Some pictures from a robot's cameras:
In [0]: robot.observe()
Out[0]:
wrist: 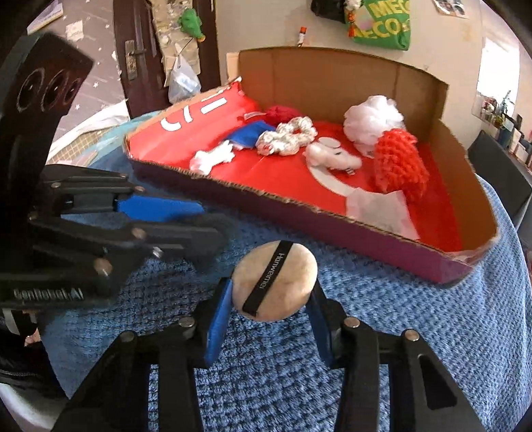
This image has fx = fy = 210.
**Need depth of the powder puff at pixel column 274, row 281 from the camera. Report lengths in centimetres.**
About 10.1 centimeters from the camera.

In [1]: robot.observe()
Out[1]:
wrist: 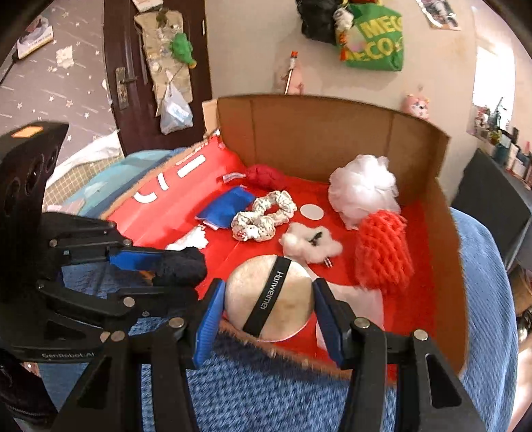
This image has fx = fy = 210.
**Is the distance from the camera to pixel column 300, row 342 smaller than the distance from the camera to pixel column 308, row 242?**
Yes

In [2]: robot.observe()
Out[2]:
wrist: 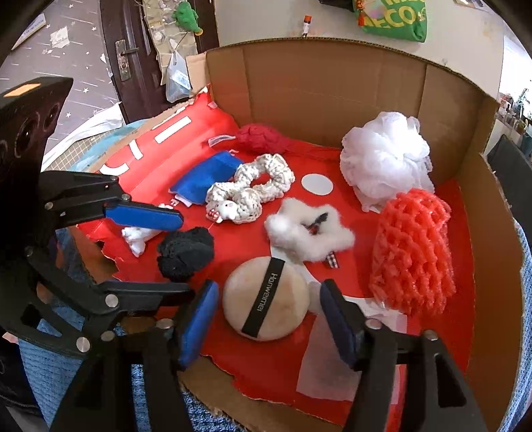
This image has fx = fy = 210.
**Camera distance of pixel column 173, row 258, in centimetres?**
I'd estimate 11.8 centimeters.

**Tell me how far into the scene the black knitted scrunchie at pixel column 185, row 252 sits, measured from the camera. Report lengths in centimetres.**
Its depth is about 12.1 centimeters.

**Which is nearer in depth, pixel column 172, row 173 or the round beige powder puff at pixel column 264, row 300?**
The round beige powder puff at pixel column 264, row 300, I think.

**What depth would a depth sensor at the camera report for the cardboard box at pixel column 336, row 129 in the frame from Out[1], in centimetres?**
The depth is 26.2 centimeters.

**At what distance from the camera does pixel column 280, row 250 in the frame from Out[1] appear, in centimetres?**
Estimated at 21.9 centimeters.

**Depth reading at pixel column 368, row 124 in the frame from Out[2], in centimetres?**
16.2 centimeters from the camera.

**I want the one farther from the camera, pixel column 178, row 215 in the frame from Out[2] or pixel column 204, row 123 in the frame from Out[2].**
Pixel column 204, row 123 in the frame from Out[2] is the farther one.

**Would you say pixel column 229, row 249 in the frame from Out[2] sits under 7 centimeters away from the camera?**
No

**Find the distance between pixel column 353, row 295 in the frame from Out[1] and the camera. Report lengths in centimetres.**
Looks like 17.1 centimeters.

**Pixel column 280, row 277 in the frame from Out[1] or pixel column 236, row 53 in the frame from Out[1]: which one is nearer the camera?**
Pixel column 280, row 277 in the frame from Out[1], by the look of it.

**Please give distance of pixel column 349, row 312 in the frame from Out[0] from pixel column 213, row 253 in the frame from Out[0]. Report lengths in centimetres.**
It's about 9.2 centimeters.

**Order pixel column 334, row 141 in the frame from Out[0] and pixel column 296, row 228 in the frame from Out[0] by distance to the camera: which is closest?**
Pixel column 296, row 228 in the frame from Out[0], it seems.

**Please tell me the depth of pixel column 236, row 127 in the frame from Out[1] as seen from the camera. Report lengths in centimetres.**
Its depth is about 33.4 centimeters.

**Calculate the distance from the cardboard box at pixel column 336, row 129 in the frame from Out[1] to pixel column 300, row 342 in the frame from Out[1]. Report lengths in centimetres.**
About 26.0 centimeters apart.

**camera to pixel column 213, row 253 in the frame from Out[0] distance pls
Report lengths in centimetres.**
11.8 centimeters from the camera.

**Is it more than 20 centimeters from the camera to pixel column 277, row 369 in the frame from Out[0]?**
No

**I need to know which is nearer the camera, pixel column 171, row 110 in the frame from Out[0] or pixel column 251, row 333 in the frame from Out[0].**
Pixel column 251, row 333 in the frame from Out[0] is closest.

